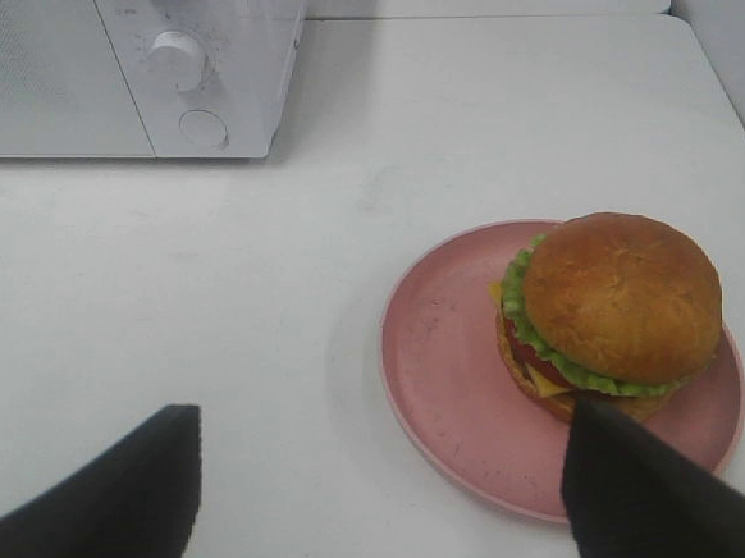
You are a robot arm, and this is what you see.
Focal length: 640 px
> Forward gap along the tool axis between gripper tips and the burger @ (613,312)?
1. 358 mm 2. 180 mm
2
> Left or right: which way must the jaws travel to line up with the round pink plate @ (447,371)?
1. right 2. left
1
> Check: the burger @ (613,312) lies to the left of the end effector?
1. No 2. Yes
1
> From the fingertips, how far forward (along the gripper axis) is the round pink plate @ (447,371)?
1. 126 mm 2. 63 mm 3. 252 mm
3
